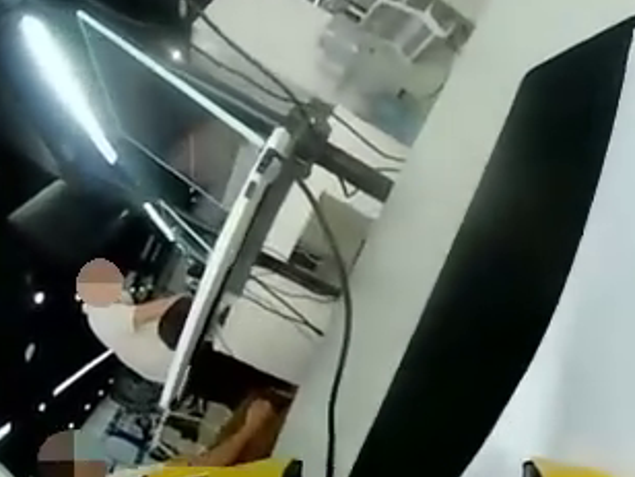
Depth reading at the surface at (x=520, y=3)?
Answer:
about 15.8 inches
Which one is more in the foreground, the surface at (x=120, y=40) or the surface at (x=108, y=418)?
Answer:
the surface at (x=120, y=40)
The surface at (x=182, y=65) and the surface at (x=415, y=401): which of them is farther from the lens?
Answer:
the surface at (x=182, y=65)
From the camera, how far is the surface at (x=508, y=188)?
Answer:
about 9.1 inches
